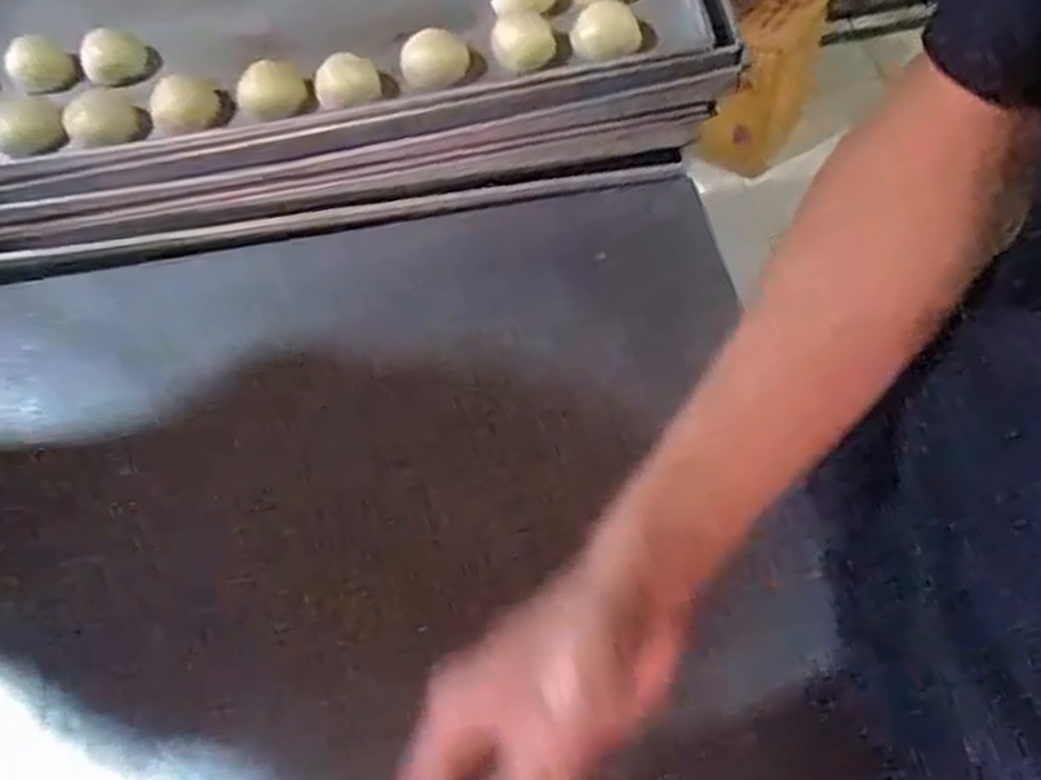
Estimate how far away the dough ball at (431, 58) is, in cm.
68.9
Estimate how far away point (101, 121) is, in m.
0.665
